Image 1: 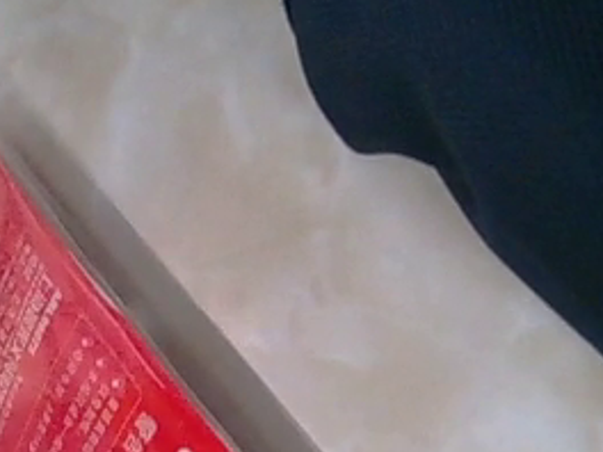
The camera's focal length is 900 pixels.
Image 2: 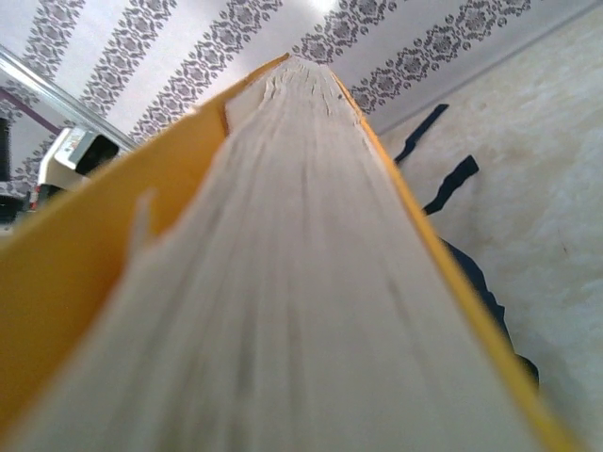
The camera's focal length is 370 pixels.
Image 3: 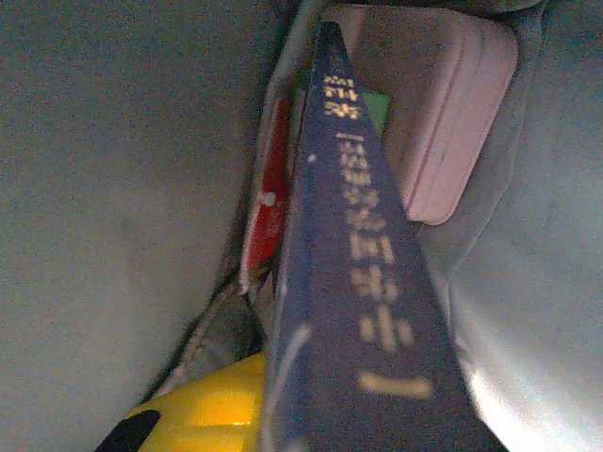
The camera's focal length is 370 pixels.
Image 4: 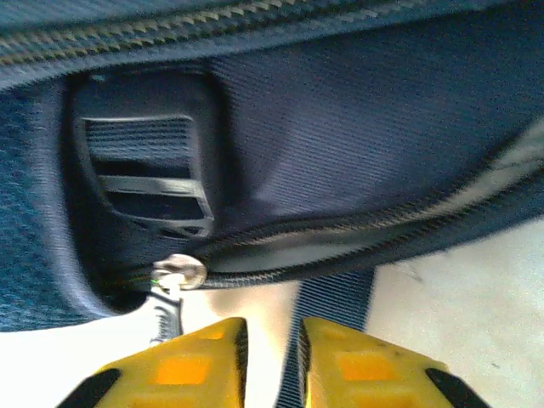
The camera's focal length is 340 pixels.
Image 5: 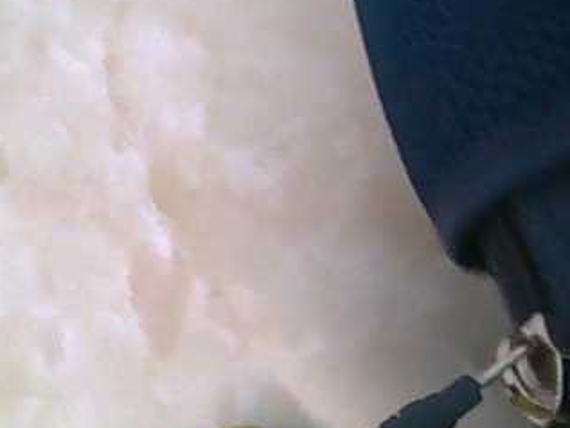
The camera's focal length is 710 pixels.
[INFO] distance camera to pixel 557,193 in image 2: 399 mm.
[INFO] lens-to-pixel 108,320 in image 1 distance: 186 mm.
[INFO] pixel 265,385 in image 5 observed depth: 175 mm.
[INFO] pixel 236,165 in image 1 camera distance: 184 mm.
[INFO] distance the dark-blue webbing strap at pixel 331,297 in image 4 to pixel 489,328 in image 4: 53 mm.
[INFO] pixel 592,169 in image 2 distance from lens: 385 mm.
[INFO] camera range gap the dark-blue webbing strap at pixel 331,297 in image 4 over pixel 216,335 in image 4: 31 mm.
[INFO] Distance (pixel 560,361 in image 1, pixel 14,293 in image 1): 127 mm.
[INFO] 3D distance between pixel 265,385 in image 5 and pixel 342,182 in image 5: 55 mm.
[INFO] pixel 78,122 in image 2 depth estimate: 929 mm.
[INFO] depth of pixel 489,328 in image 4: 108 mm.
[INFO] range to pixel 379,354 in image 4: 69 mm.
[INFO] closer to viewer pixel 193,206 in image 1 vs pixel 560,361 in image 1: Pixel 560,361 in image 1.
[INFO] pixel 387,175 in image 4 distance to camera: 71 mm.
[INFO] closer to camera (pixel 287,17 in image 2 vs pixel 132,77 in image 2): Pixel 287,17 in image 2.
